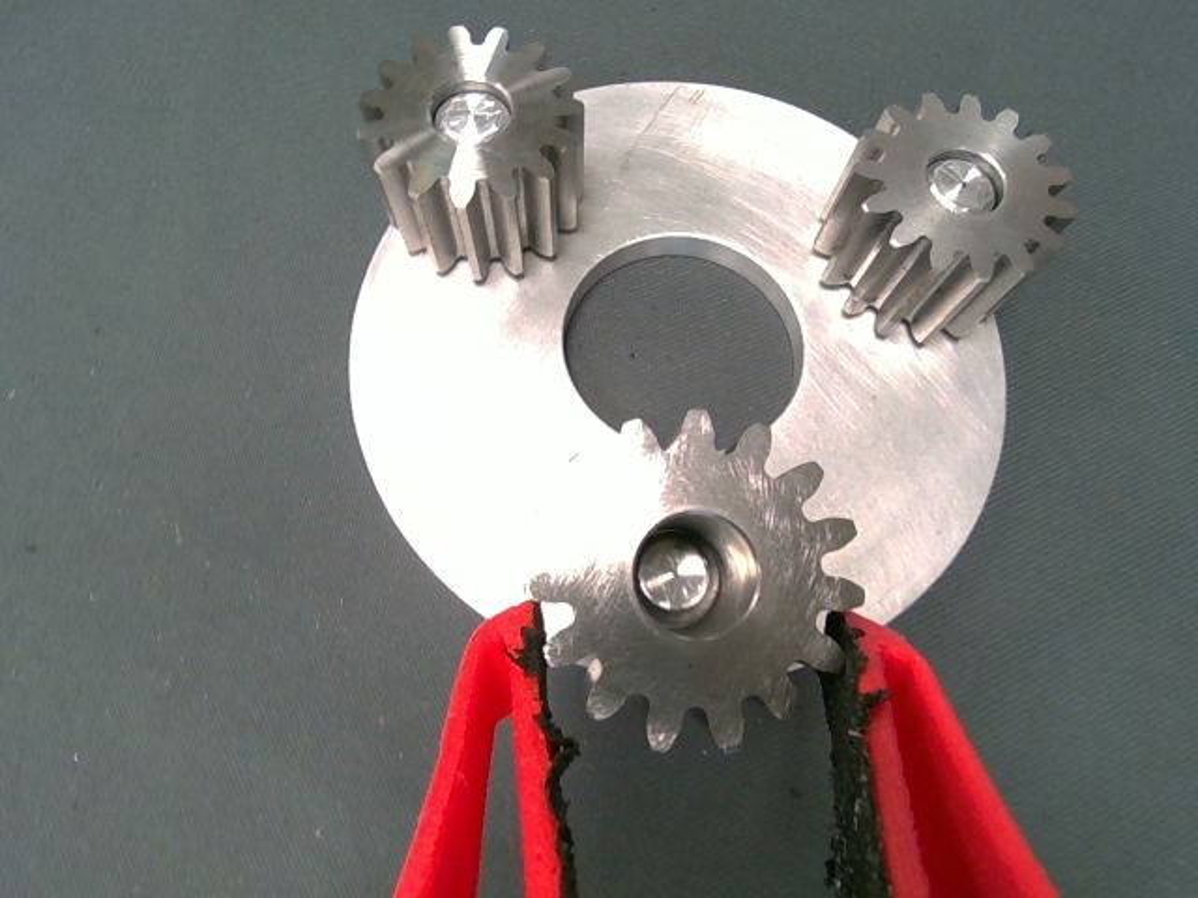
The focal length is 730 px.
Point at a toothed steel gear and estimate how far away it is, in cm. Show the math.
Pixel: (472, 131)
Endpoints: (384, 190), (583, 114)
Size in pixels = √((583 - 384)² + (190 - 114)²) = 213 px
True size ≈ 3.8 cm
Depth = focal length · true size / size in pixels = 730 · 3.8 / 213 = 13.0 cm
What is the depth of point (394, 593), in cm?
13.6
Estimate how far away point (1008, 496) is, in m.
0.149
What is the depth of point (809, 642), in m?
0.088
